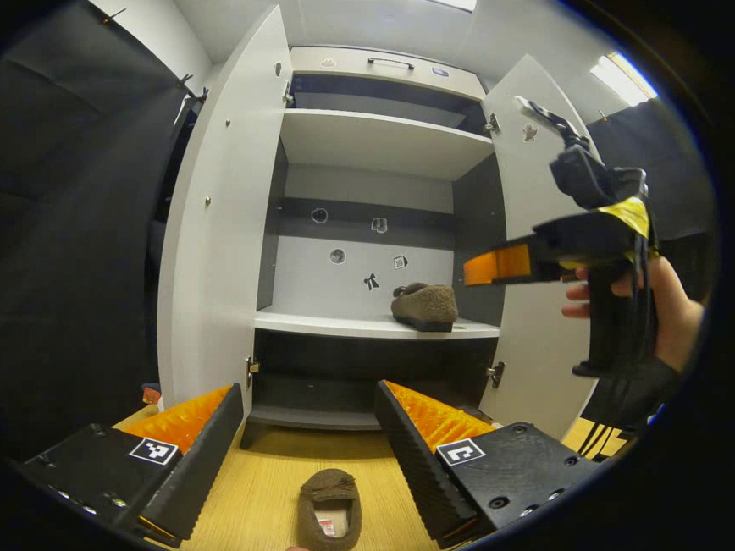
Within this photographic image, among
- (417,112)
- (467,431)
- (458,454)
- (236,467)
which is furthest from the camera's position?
(417,112)

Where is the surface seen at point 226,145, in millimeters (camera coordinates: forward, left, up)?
(200, 126, 140)

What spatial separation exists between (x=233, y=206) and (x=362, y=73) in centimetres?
49.7

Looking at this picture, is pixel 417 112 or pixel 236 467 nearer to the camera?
pixel 236 467

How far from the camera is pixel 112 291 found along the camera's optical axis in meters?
0.53

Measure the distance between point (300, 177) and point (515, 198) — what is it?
522 mm

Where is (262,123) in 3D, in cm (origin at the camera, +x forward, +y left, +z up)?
(30.2, 13.6, 24.4)

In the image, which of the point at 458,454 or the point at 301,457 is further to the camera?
the point at 301,457

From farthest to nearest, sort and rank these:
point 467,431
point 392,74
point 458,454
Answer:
point 392,74 > point 467,431 > point 458,454

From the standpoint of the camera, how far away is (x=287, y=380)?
49.3 centimetres

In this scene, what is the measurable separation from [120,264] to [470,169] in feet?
3.41

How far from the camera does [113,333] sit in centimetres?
52.1

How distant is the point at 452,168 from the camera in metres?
0.62

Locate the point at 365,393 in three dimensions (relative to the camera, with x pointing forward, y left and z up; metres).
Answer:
(0.487, -0.005, -0.263)

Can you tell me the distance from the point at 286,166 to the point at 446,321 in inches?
22.46

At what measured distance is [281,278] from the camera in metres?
0.66

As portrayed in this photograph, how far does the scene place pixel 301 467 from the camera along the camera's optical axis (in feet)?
1.10

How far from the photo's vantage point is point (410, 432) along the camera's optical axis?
0.10m

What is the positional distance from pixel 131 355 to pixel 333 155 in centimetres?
93.0

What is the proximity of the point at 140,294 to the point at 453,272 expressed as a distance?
38.11 inches

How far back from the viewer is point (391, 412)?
122 mm

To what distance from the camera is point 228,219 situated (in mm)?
239
